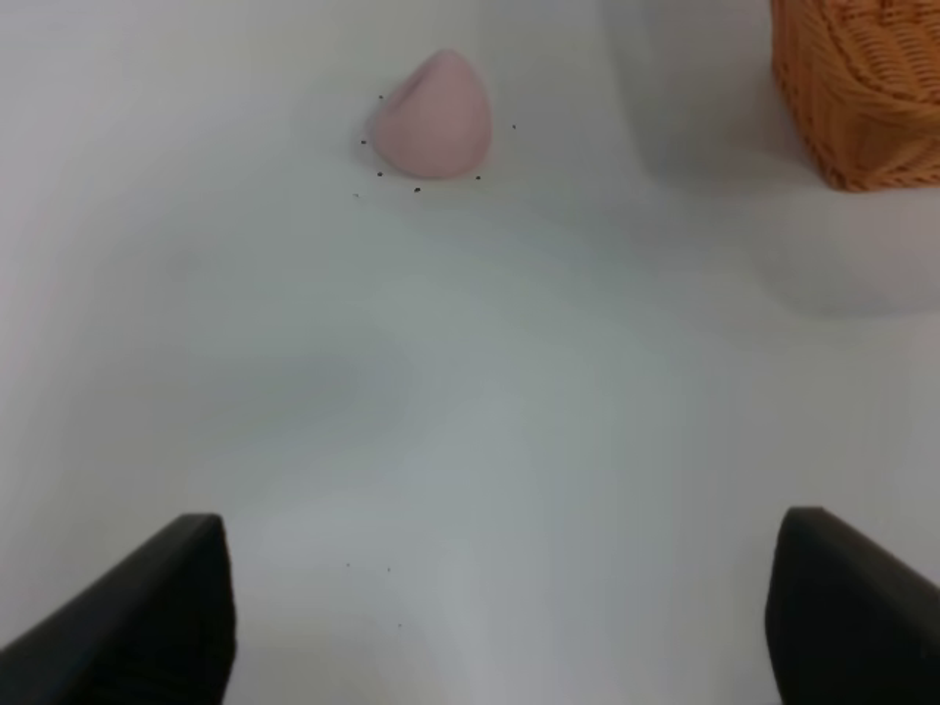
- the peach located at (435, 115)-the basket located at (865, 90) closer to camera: the basket
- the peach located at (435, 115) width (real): 6.5 centimeters
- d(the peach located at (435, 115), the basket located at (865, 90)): 19.9 centimeters
